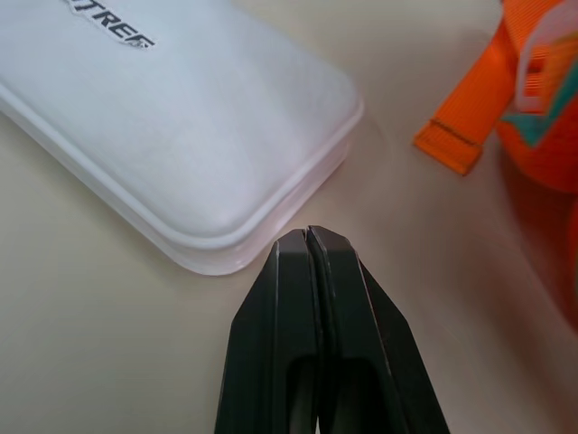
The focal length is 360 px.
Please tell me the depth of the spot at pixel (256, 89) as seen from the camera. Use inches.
4.4 inches
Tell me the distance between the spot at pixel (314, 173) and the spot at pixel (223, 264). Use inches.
1.5 inches
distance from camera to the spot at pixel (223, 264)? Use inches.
3.8 inches
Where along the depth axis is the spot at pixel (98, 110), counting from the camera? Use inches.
3.9 inches
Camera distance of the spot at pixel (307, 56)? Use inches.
4.9 inches
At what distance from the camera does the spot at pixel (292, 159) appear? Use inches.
3.9 inches
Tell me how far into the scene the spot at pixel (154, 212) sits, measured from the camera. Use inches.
3.5 inches
